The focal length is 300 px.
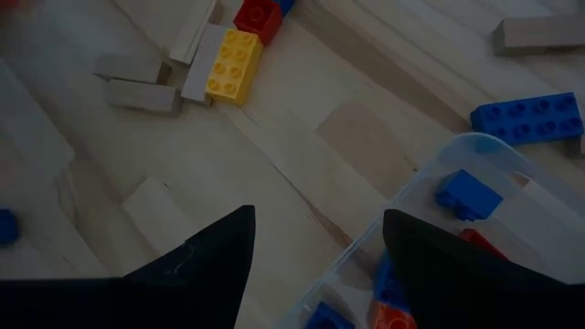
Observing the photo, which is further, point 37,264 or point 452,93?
point 37,264

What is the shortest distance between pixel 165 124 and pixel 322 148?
0.156 m

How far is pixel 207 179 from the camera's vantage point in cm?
27.4

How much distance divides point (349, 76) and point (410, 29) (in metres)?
0.068

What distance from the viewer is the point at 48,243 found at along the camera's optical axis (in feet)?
0.961

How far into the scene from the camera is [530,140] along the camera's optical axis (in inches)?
8.44

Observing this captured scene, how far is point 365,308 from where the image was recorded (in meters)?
0.234

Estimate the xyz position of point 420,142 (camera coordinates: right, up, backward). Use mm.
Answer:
(105, 20, -246)

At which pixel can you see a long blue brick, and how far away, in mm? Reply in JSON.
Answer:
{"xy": [529, 116], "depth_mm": 216}

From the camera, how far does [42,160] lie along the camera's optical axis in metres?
0.310

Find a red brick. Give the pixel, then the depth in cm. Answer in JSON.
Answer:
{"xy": [258, 15], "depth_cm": 26.8}

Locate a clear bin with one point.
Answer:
(430, 183)

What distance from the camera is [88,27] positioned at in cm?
32.7

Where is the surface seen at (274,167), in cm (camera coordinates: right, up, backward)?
(-1.8, -0.1, -26.5)

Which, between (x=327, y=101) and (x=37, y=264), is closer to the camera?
(x=327, y=101)

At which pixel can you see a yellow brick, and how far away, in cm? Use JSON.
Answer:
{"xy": [232, 63], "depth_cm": 26.7}

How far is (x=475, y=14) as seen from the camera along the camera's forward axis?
0.836ft

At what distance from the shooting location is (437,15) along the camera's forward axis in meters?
0.261

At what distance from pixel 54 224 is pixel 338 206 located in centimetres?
28.4

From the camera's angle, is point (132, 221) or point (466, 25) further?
point (132, 221)

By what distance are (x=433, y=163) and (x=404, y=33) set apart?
0.391 ft
